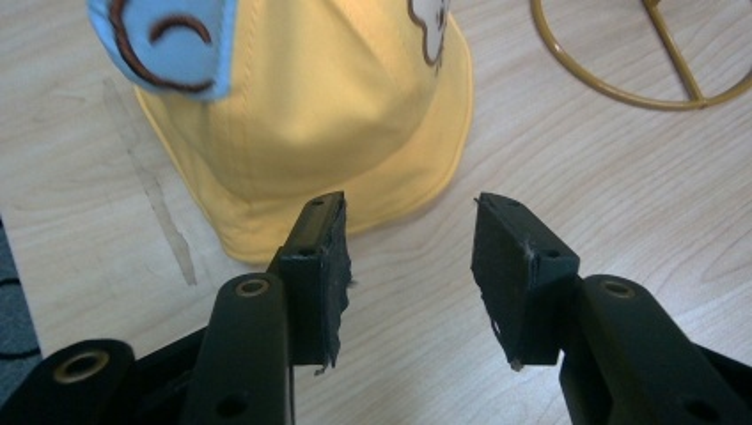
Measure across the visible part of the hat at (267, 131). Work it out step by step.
Actual size ≈ 18.2 cm
Edge pixels: (156, 131), (467, 131)
Size in pixels = 467 − 156 = 311 px
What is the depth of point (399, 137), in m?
0.178
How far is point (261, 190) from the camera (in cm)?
16.7
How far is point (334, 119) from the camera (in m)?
0.149
